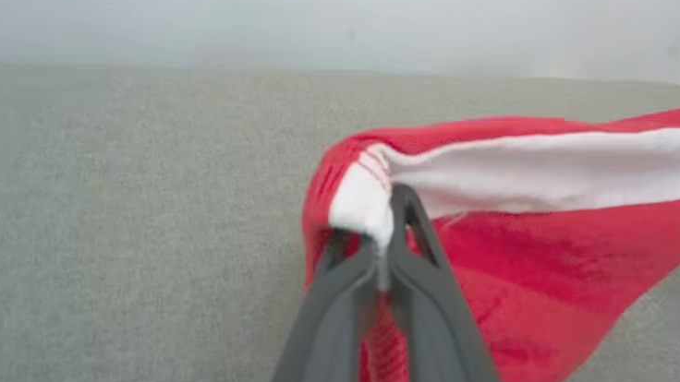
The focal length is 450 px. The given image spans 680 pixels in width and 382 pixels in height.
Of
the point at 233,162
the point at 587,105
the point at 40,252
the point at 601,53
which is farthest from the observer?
the point at 601,53

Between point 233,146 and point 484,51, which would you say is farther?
point 484,51

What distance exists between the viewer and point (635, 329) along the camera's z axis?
10.55 inches

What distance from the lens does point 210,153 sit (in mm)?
291

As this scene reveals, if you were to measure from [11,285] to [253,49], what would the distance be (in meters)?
0.451

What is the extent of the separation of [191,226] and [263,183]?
49mm

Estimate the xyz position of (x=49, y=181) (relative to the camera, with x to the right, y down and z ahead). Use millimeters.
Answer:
(-162, -6, 262)

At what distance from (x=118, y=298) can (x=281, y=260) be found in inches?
3.04

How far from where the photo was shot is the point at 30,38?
0.539 m

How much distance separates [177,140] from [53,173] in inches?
2.73

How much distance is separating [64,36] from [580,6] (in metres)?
0.718

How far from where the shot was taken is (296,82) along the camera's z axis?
360 millimetres

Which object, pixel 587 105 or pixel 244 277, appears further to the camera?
pixel 587 105

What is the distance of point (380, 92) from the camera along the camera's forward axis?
371mm

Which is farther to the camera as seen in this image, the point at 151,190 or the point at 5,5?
the point at 5,5

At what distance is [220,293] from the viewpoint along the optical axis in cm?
23.3

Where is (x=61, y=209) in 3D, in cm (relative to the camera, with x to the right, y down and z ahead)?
(-14.8, 1.0, 25.1)

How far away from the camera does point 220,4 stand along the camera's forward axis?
1.813ft

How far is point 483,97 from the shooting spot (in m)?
0.400

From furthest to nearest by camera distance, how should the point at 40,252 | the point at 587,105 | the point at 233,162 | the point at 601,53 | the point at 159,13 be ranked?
the point at 601,53 → the point at 159,13 → the point at 587,105 → the point at 233,162 → the point at 40,252

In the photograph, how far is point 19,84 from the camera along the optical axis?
1.028 ft

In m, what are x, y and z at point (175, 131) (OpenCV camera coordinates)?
(-0.108, -0.039, 0.301)

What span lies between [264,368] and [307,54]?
49.2 centimetres
